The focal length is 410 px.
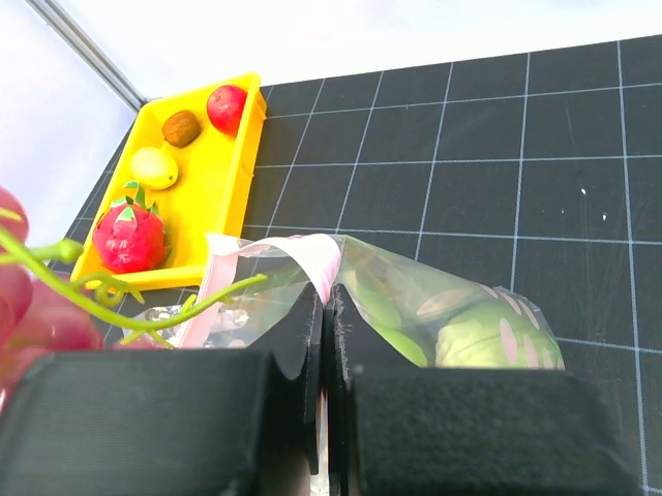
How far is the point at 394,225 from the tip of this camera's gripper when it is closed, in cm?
36.3

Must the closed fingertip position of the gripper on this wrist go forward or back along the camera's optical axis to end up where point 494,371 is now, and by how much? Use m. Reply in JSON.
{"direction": "back", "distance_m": 0.115}

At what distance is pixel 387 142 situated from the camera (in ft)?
1.88

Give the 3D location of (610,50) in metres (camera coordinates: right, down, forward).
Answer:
(0.358, -0.254, 0.516)

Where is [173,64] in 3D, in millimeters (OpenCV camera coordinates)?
(-313, -360, 789)

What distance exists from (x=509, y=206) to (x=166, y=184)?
0.52 metres

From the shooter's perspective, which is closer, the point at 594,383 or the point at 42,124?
the point at 594,383

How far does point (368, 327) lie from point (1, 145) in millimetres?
827

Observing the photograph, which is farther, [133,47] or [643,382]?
[133,47]

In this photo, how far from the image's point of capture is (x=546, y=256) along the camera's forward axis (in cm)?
41.8

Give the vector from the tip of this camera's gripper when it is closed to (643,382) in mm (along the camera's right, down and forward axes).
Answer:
(266, 96, 189)

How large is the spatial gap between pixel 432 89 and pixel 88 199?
2.140 feet

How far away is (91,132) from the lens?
815mm

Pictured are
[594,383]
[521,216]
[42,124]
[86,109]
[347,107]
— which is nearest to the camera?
[594,383]

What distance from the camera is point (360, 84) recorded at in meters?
0.65

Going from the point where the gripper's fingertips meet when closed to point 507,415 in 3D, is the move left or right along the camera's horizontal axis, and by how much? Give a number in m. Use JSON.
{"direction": "right", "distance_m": 0.017}

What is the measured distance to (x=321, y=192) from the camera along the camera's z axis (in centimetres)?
56.8

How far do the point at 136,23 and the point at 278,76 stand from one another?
0.27 meters

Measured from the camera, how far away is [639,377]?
13.43 inches

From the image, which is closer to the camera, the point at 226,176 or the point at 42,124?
the point at 226,176

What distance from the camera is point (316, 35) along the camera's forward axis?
2.129 ft

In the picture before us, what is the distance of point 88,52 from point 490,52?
2.447 feet

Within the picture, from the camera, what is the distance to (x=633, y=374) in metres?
0.34

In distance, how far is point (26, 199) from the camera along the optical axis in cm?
71.0

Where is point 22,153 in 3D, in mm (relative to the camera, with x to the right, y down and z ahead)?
(-544, -165, 702)

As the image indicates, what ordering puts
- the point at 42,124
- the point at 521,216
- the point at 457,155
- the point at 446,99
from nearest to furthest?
the point at 521,216
the point at 457,155
the point at 446,99
the point at 42,124

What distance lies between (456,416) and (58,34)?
974 mm
